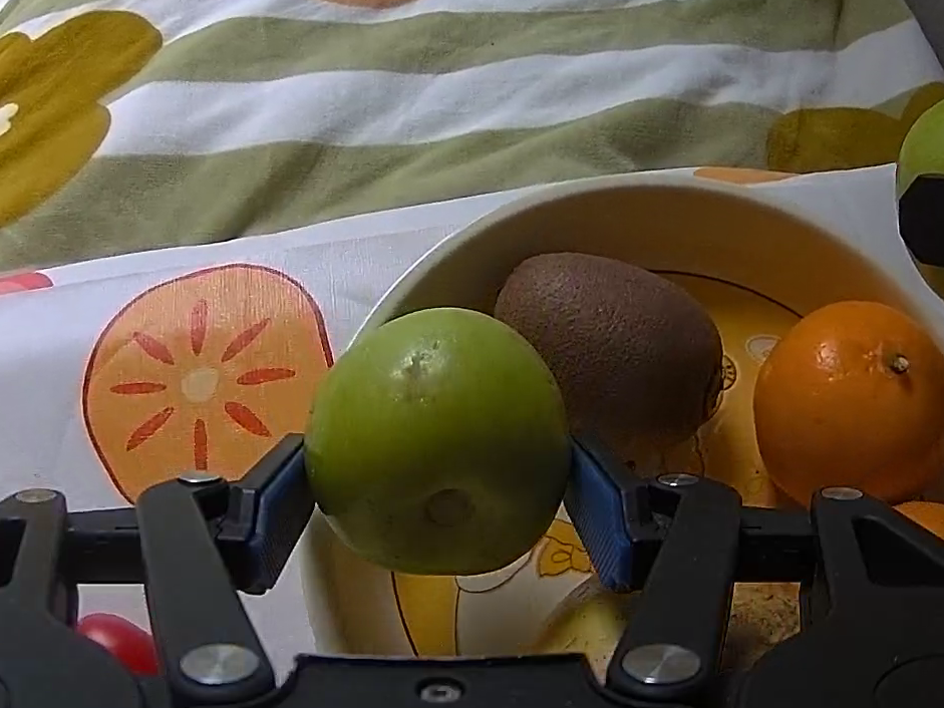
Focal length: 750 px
Pretend the robot grabs the green round fruit at (439, 442) and brings it to the brown kiwi. Does the gripper carry it left or right in the frame? Answer in JSON.
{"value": "right"}

is the cream bowl at (655, 199) left or right of the green round fruit at (439, 442) in this picture? Answer in JSON.
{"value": "right"}

Based on the image, is the green round fruit at (439, 442) less than 3.5in across? Answer in JSON.
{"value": true}

does moving the cream bowl at (655, 199) to the green round fruit at (439, 442) mean bringing it closer to the camera or farther from the camera? Answer in JSON.
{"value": "closer"}

For the brown kiwi to reach the green round fruit at (439, 442), which depth direction relative to the camera is needed: farther or closer? Answer in JSON.
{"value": "closer"}

